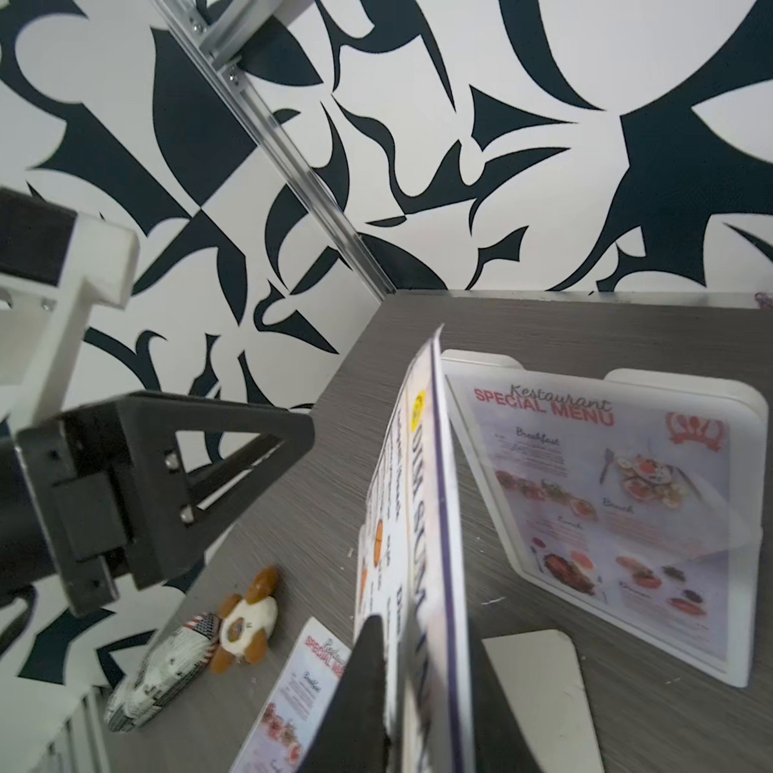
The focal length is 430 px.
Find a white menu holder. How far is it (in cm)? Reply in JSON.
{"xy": [620, 465], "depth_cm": 21.6}
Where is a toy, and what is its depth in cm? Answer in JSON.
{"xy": [250, 613], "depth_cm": 47.9}
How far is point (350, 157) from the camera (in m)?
0.614
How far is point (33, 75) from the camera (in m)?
0.477
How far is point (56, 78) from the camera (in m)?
0.490
